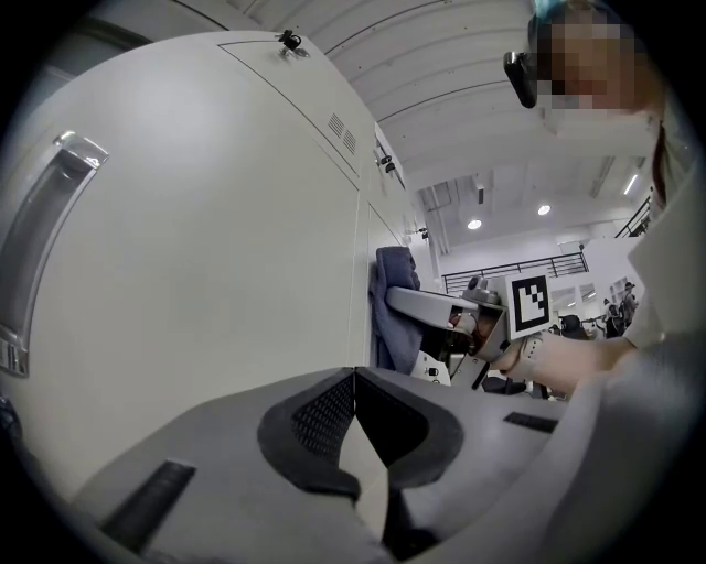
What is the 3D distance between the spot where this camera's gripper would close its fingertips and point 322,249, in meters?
0.099

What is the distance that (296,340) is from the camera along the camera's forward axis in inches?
4.37

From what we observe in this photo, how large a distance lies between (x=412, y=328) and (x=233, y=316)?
17.4cm

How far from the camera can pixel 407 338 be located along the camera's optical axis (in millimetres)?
184

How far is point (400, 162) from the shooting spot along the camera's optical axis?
1510mm

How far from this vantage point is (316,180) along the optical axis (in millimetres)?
153

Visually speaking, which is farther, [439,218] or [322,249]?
[439,218]

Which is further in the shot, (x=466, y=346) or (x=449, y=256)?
(x=449, y=256)

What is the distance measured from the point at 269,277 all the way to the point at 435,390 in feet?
0.373

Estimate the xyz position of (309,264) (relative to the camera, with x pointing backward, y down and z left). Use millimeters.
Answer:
(-132, -14, 36)

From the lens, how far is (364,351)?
0.587 ft

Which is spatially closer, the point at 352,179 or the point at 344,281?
the point at 344,281

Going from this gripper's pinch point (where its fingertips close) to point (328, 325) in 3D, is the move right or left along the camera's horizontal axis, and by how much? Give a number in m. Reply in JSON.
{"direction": "left", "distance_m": 0.030}

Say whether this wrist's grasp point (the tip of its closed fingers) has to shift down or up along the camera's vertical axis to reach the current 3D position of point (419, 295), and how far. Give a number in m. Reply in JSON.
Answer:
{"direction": "up", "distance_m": 0.039}

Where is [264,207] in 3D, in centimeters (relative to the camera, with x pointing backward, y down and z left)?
(-10.3, -5.3, 6.3)

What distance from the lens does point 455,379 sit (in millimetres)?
161

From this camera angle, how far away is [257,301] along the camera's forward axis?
93mm

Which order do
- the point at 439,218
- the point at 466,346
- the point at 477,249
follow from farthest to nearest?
the point at 477,249 > the point at 439,218 > the point at 466,346

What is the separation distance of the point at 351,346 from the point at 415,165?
1.845 metres

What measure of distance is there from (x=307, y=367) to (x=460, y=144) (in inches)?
79.49

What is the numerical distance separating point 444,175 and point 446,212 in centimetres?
402.4

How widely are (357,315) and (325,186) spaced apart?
0.476 feet

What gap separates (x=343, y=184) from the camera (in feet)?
0.645

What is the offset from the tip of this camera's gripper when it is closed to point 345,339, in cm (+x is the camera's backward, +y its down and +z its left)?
(-4.6, 0.3, 1.6)

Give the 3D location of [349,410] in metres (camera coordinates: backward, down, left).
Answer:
(-0.090, 0.081, 0.003)

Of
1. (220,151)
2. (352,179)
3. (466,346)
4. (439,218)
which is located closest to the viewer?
(220,151)

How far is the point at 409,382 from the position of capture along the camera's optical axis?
79 millimetres
